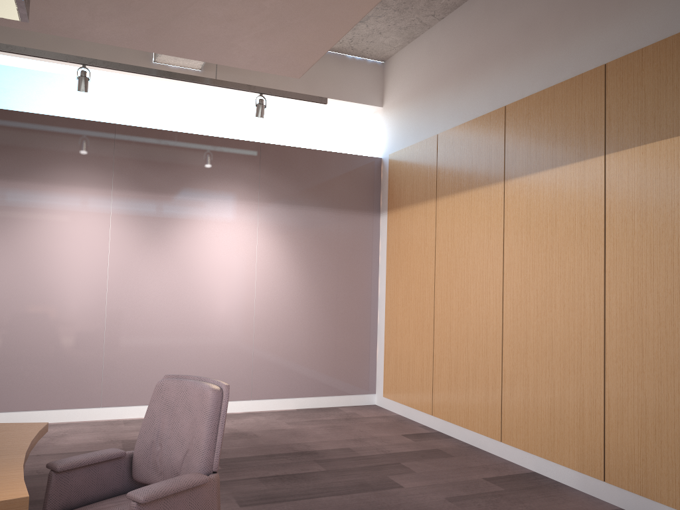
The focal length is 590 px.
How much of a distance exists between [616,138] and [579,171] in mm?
374

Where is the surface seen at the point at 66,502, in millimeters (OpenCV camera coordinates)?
(-1162, 1051, 2503)

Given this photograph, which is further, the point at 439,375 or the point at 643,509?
the point at 439,375

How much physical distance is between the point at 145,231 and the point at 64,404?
1.89 metres

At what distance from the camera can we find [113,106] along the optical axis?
6430 millimetres

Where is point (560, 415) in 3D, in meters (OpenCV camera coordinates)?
(1.65, 1.20, 4.40)

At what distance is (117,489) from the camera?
270 centimetres

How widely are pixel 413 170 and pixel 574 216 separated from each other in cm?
249

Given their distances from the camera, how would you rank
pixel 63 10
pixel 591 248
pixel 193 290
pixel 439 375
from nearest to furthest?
pixel 63 10 < pixel 591 248 < pixel 439 375 < pixel 193 290

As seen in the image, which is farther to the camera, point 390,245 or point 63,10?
point 390,245

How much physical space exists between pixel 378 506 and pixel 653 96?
10.4 ft

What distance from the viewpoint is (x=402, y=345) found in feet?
21.7

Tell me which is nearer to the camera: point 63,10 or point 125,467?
point 125,467

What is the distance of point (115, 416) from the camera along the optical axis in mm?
6008

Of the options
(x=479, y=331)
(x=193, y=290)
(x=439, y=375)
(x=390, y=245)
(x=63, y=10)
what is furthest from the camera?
(x=390, y=245)

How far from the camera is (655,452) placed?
12.0 ft

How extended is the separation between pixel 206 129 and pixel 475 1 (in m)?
3.22

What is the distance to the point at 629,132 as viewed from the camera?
156 inches

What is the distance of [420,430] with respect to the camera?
5.89m

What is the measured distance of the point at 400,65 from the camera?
276 inches

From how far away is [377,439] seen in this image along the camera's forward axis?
18.1 ft

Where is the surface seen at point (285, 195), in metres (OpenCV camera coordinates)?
(-0.63, -0.69, 6.82)

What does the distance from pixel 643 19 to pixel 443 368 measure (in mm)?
3466
